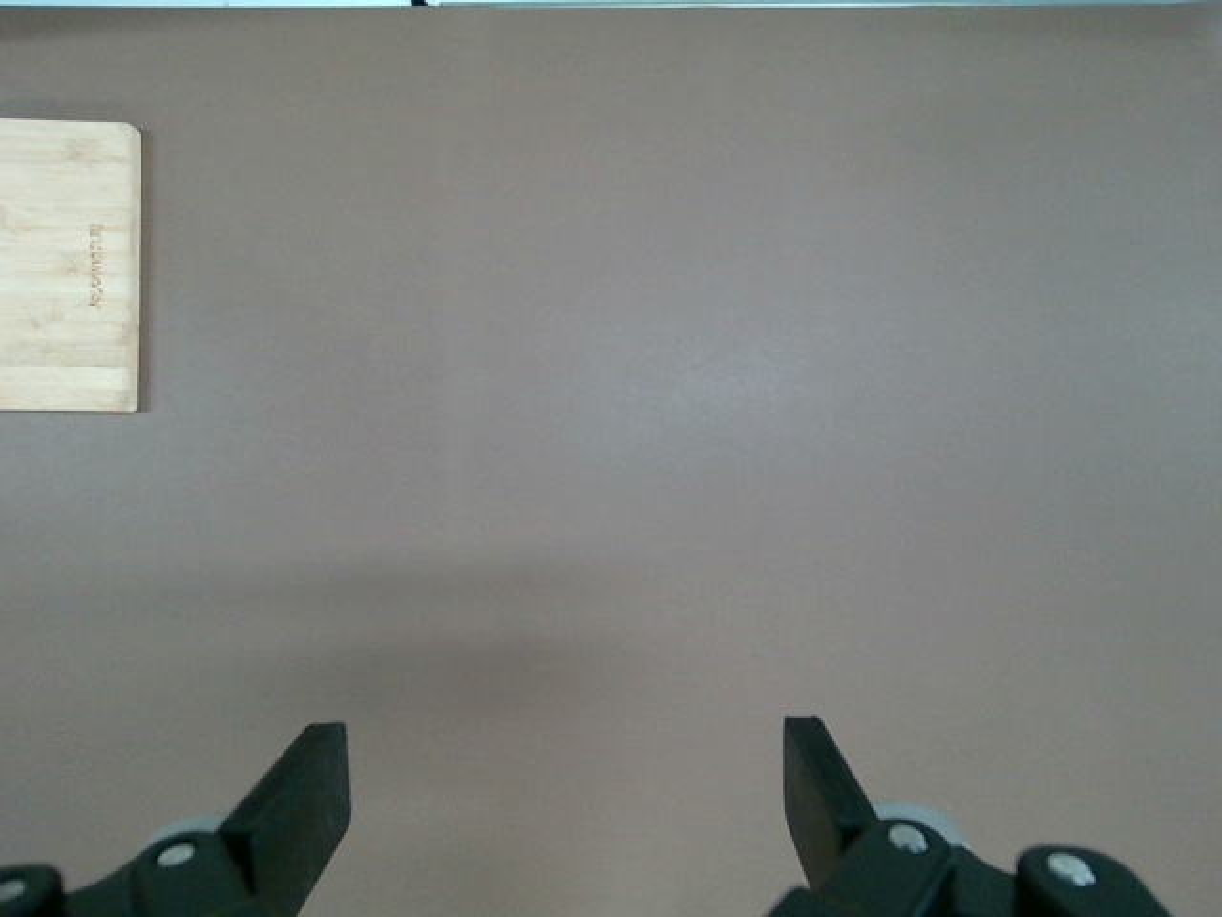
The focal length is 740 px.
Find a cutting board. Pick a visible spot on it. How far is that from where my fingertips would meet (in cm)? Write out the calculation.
Where the fingertips would meet: at (567, 730), depth ≈ 16.4 cm
Cutting board: at (69, 172), depth ≈ 60.6 cm
Ahead = object depth − fingertip depth = 60.6 − 16.4 = 44.2 cm
Right of the fingertips ≈ -44.1 cm
Down from the fingertips ≈ -29.9 cm
Total distance = √(ahead² + right² + down²) = √(44.2² + (-44.1)² + (-29.9)²) = 69.2 cm
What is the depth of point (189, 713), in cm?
63.1
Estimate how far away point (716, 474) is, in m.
0.637
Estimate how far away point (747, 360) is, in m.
0.636
